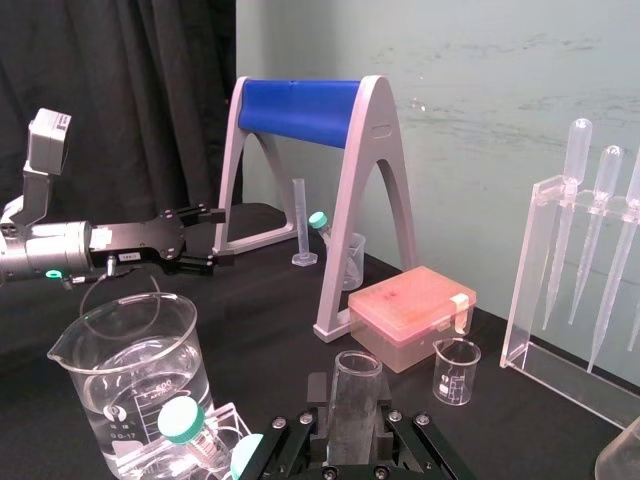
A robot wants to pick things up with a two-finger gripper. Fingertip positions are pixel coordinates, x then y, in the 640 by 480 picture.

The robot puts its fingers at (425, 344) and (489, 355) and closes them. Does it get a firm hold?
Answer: No

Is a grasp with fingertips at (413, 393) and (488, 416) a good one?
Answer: No

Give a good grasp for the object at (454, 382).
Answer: [[419, 368], [488, 383]]

